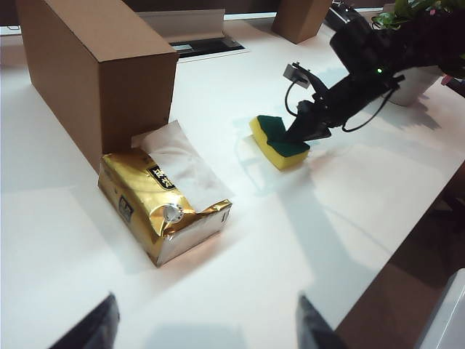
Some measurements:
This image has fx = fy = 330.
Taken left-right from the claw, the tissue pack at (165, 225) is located 7 centimetres to the left.
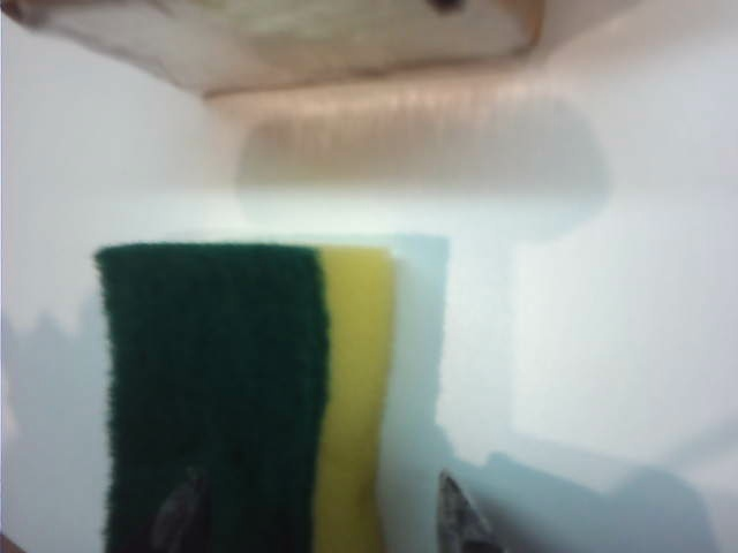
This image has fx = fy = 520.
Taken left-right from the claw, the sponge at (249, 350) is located 2 centimetres to the left.
